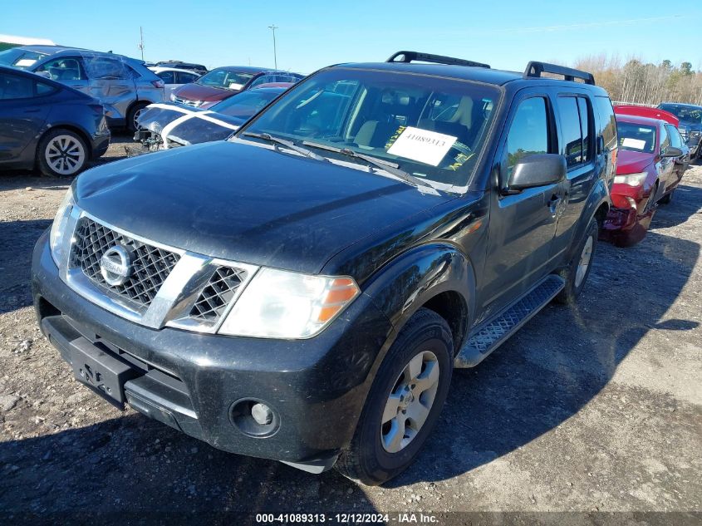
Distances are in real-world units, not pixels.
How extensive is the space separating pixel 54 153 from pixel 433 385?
720cm

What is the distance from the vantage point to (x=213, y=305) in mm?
2061

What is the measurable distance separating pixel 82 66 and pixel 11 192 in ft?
16.3

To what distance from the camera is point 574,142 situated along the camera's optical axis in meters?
4.21

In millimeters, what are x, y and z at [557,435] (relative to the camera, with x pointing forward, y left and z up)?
(3213, -1190, -994)

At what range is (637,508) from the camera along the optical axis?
8.91 ft

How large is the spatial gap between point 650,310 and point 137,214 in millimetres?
4866

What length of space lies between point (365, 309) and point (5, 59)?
12.0 meters

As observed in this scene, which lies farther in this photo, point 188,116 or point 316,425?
point 188,116

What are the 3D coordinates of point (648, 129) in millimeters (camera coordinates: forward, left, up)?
(8898, -4738, 2131)

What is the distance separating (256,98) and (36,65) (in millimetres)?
4980

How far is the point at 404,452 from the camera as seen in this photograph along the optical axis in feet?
8.59

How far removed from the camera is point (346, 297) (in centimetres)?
207

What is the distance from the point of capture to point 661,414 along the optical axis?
3.59m

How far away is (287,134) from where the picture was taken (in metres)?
3.52

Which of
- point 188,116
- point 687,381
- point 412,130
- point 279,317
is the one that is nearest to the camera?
point 279,317

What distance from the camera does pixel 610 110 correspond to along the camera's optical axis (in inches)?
203

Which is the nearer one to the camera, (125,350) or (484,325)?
(125,350)

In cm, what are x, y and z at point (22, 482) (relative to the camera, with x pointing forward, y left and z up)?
(244, 144, -96)

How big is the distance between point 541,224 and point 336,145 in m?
1.44

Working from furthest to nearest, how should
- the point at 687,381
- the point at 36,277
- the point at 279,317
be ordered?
the point at 687,381 > the point at 36,277 > the point at 279,317

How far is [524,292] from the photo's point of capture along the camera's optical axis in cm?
394

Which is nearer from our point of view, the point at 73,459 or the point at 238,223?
the point at 238,223
